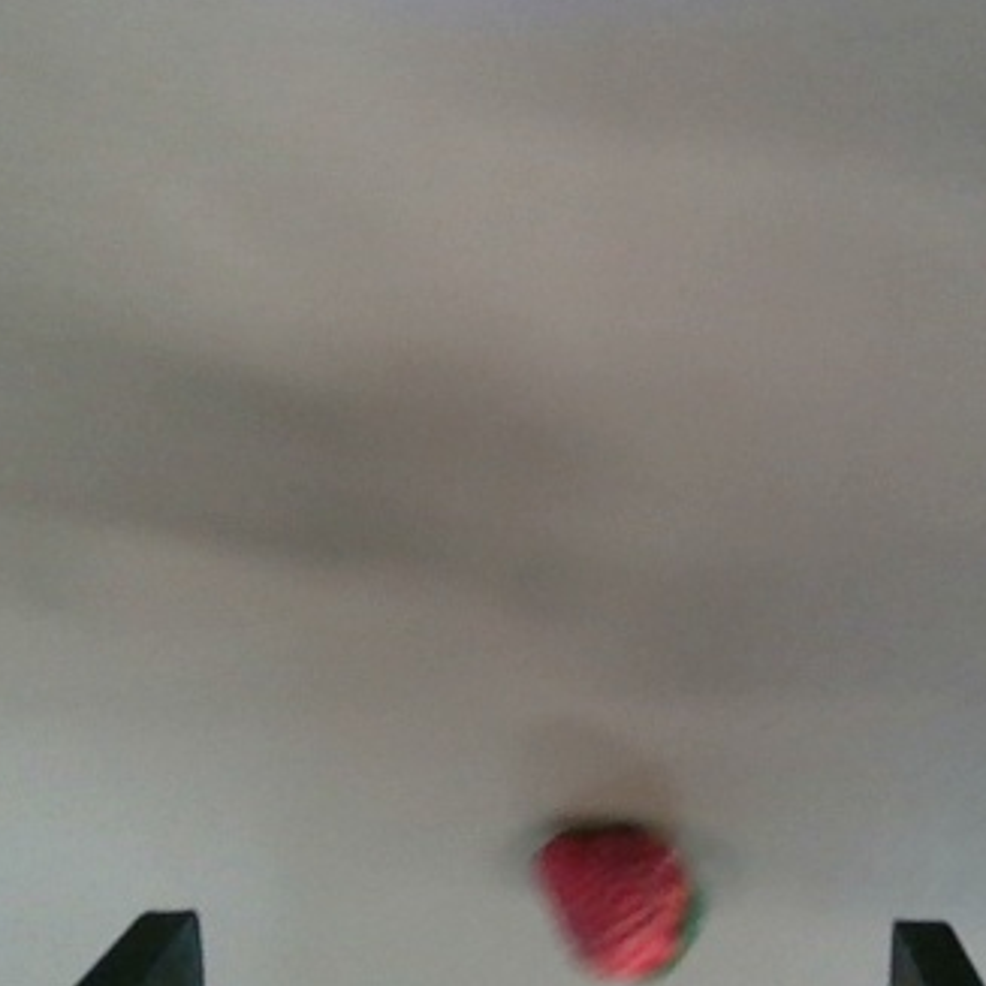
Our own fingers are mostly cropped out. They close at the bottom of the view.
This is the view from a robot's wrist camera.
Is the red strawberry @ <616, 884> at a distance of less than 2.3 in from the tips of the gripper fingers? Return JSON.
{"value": false}
